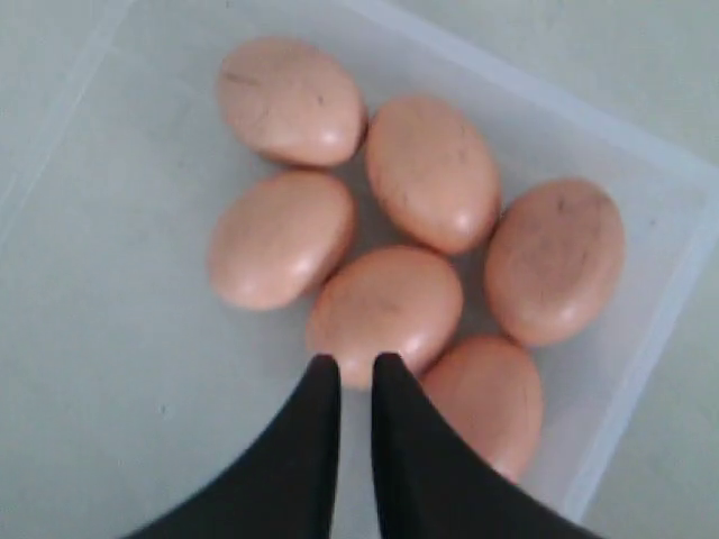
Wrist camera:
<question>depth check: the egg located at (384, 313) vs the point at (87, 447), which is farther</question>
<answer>The point at (87, 447)</answer>
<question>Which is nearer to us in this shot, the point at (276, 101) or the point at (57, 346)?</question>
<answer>The point at (276, 101)</answer>
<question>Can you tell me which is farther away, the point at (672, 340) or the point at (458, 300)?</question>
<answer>The point at (672, 340)</answer>
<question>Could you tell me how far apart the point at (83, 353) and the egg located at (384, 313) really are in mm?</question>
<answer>133 millimeters</answer>
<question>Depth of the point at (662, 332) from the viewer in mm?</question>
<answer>211 millimeters</answer>
